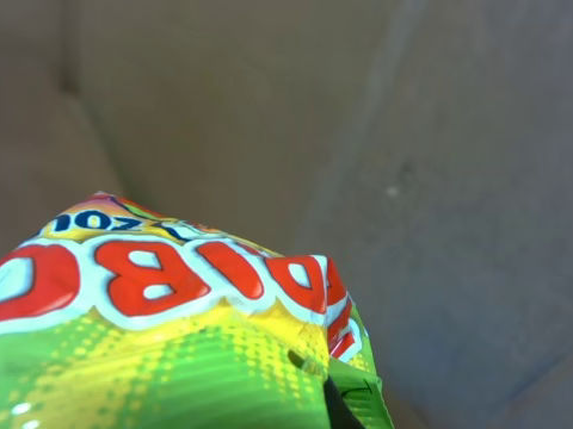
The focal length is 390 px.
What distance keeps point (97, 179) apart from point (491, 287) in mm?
493

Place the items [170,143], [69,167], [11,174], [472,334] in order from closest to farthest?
[472,334] < [170,143] < [11,174] < [69,167]

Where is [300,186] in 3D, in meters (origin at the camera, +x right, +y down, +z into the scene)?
(0.009, -0.019, 0.264)

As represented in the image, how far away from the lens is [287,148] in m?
0.271

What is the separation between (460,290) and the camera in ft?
0.607

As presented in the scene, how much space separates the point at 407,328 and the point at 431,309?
0.020 m

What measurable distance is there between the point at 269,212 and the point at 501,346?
175 mm

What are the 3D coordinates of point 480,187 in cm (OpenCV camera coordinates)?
(8.5, -1.2, 17.1)

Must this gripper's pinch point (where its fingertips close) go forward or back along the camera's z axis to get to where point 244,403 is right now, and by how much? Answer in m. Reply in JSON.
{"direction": "back", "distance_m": 0.038}

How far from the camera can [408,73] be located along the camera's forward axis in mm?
190

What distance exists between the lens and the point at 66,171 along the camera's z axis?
508mm

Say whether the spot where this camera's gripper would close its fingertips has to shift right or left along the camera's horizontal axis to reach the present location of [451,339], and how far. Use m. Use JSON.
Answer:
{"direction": "right", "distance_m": 0.084}

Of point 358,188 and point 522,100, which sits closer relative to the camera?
point 522,100

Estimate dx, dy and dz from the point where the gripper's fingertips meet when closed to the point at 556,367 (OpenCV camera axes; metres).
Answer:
(0.112, 0.027, 0.063)

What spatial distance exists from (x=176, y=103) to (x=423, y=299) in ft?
1.039

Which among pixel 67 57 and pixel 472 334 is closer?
pixel 472 334

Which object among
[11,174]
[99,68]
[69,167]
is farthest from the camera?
[99,68]

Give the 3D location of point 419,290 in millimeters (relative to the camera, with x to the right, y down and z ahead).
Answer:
(69, 39, 202)

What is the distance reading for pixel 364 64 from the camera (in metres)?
0.211

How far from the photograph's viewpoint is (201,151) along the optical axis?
371 mm

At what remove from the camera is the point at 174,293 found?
0.068 meters

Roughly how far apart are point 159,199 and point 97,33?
0.326 m

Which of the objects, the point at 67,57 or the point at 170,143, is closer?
the point at 170,143

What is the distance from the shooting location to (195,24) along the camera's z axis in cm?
34.7

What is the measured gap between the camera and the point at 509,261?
0.166m

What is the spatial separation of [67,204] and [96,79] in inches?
10.68

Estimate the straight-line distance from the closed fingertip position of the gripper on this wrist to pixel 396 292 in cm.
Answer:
13.5
